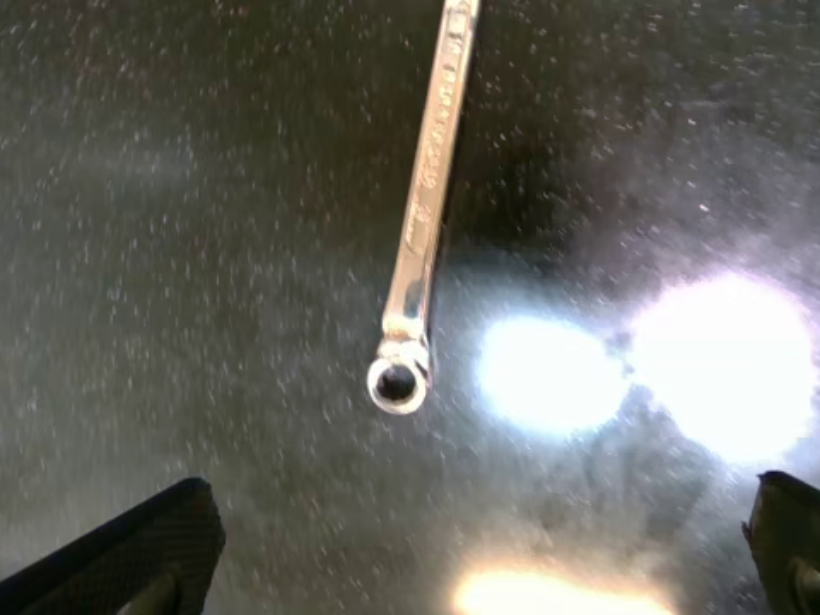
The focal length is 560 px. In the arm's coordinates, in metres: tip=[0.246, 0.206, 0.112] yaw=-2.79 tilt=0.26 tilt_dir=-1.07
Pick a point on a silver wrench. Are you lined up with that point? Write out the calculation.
Silver wrench: at (400, 373)
Spot straight below the gripper: (501, 344)
Error right in the picture ≈ -0.037 m
Error up in the picture ≈ -0.010 m
Picture right, in the arm's axes = (cos(yaw), sin(yaw)) = (cos(-2.79), sin(-2.79)) = (-0.939, -0.344)
Picture up, in the arm's axes = (-sin(yaw), cos(yaw)) = (0.344, -0.939)
Move = error right × picture right + error up × picture up = -0.037 × (-0.939, -0.344) + (-0.010) × (0.344, -0.939) = (0.031, 0.022) m
Goal = tip + move = (0.246, 0.206) + (0.031, 0.022) = (0.277, 0.228) m
Distance to move = √(0.031² + 0.022²) = 0.038 m
Lined up (within 0.02 m)? 0.038 ≥ 0.02, so no
